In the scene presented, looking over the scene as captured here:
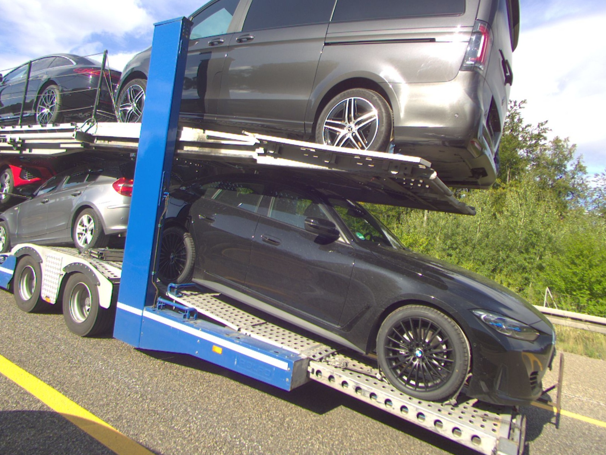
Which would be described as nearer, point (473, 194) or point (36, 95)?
point (473, 194)

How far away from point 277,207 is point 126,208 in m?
2.34

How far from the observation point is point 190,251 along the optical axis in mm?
4045

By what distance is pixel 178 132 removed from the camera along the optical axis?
3.81 m

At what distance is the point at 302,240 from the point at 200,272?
138cm

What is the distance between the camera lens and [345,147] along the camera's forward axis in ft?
10.5

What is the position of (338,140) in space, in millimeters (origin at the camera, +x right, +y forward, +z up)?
(325, 3386, 749)

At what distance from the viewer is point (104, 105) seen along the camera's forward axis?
4892mm

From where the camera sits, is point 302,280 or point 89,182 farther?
point 89,182

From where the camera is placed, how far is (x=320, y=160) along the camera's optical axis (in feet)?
10.3

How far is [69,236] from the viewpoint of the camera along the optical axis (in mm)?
5503

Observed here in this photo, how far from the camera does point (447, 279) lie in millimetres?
2684

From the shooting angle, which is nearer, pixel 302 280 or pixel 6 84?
pixel 302 280

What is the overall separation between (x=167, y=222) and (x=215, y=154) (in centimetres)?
80

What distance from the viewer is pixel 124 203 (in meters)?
5.01

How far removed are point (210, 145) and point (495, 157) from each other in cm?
265

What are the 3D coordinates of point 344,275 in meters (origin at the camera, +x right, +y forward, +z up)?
(0.34, 3.00, -0.38)

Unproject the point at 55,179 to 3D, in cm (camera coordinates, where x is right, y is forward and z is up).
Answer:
(-427, 661, 79)

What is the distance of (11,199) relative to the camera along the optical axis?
6.69m

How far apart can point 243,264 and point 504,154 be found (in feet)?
7.86

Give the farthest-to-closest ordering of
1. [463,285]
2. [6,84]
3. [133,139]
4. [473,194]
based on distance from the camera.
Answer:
[6,84] → [133,139] → [473,194] → [463,285]

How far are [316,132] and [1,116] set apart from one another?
241 inches

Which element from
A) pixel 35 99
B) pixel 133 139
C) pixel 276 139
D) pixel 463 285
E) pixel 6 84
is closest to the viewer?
pixel 463 285
